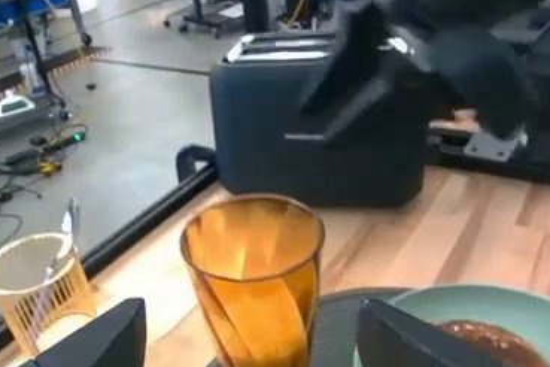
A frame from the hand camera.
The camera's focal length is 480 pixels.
Operator: Looking at this image, would you say the gripper sits to the right of the yellow utensil holder located at (32,284)?
Robot: yep
Operator: Which side is the yellow utensil holder located at (32,284) on compared to the tumbler in the image, right or left?
Robot: left
Operator: Moving 30 centimetres along the pointing direction, do the gripper's fingertips undershoot the tumbler?
Robot: nope
